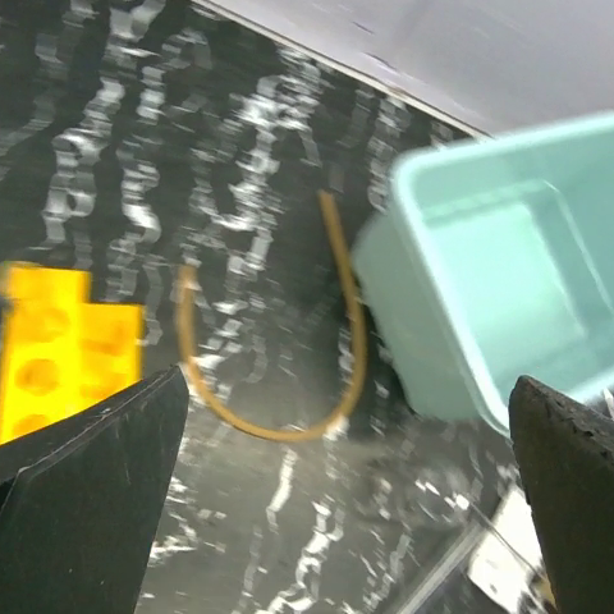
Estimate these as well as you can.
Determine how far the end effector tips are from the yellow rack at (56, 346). Close to 24.5cm.
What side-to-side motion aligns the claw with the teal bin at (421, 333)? From here, 5.6cm to the right.
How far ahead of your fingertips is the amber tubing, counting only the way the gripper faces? About 12.9cm along the axis.
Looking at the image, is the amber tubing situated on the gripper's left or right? From what I can see, left.
